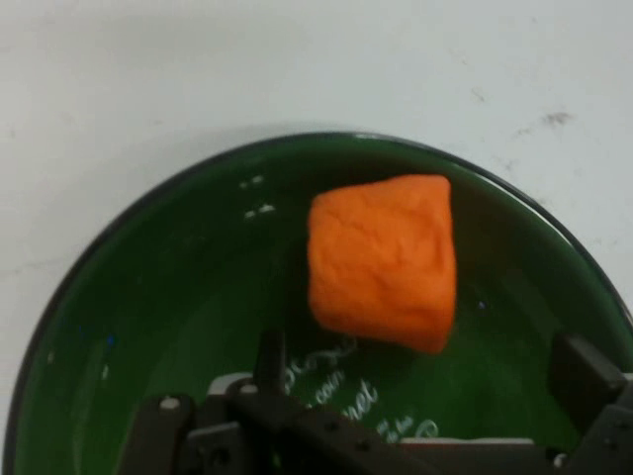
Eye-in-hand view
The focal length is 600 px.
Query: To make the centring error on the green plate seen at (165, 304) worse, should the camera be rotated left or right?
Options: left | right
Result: right
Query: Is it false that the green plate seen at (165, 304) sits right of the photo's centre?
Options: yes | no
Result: yes
